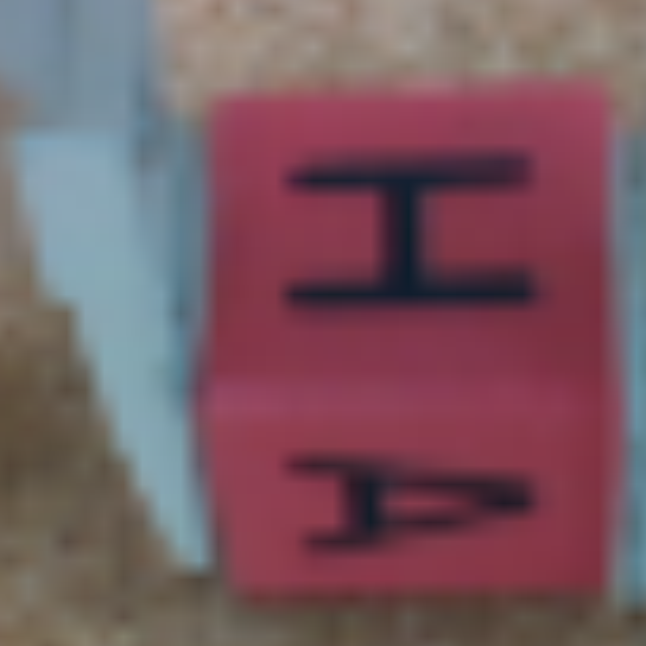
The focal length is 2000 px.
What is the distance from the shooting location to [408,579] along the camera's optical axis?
0.19 meters

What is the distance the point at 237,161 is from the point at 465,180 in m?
0.02

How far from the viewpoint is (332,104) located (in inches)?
7.14

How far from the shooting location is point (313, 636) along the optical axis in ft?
0.62

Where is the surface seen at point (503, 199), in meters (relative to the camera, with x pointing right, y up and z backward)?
(0.016, 0.011, -0.175)

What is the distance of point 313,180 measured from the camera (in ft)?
0.58

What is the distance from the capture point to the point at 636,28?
0.748 feet

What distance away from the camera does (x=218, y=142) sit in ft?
0.59

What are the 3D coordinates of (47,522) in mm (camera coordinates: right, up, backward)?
(-27, -20, -200)

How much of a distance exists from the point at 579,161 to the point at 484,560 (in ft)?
0.13

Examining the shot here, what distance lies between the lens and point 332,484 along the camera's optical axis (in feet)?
0.58

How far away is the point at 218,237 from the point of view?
176mm

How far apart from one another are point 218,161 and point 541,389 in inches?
1.42

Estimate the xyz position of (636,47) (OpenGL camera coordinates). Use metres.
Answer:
(0.035, 0.031, -0.226)

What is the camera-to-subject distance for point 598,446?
0.562 feet
